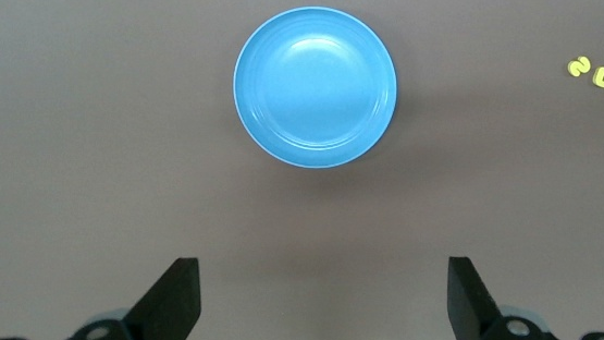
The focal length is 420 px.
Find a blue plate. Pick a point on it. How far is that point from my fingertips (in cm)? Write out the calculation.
Where the fingertips would meet: pixel (325, 266), depth ≈ 16.4 cm
Blue plate: pixel (316, 77), depth ≈ 52.3 cm
Ahead = object depth - fingertip depth = 52.3 - 16.4 = 35.9 cm
Right of the fingertips ≈ -3.3 cm
Down from the fingertips ≈ -9.8 cm
Straight-line distance = sqrt(ahead^2 + right^2 + down^2) = sqrt(35.9^2 + (-3.3)^2 + (-9.8)^2) = 37.4 cm
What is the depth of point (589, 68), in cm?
52.0
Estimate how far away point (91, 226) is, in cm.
57.5
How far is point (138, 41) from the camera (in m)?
0.52
